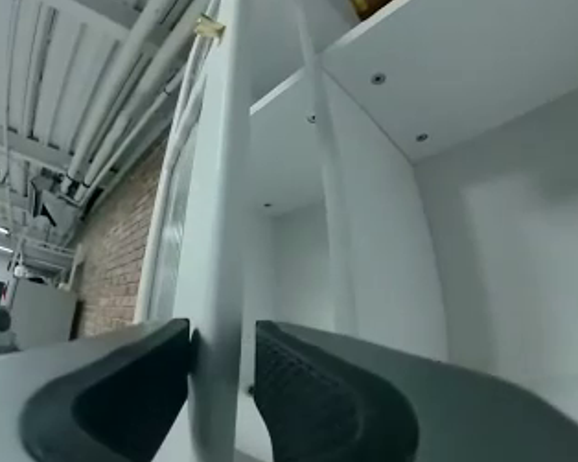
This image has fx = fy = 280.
between the surface at (56, 155) and the surface at (74, 214) which is further from camera
Answer:
The surface at (74, 214)
please estimate depth for the surface at (448, 127)
No need to be exact.
Answer:
0.3m
which one closer to camera, the surface at (462, 109) or the surface at (76, 172)?
Answer:
The surface at (462, 109)
